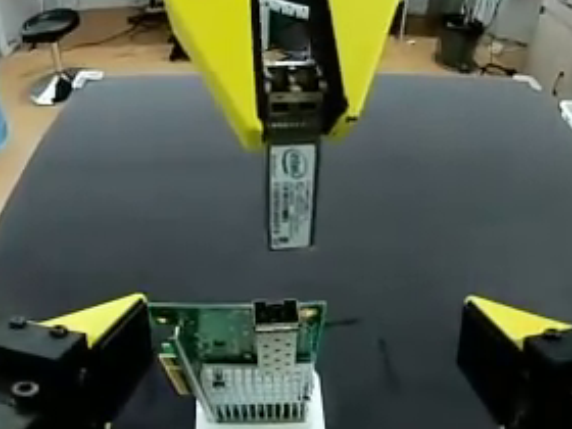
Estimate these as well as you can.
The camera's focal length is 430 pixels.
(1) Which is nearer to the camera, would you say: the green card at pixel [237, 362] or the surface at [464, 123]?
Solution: green card at pixel [237, 362]
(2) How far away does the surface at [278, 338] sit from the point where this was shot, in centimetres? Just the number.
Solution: 15.5
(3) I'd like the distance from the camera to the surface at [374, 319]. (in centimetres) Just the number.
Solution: 31.4
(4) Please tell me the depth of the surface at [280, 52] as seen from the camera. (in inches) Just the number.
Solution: 84.0
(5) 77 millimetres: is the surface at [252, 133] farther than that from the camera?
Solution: yep
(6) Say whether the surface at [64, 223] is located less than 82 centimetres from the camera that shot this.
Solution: yep
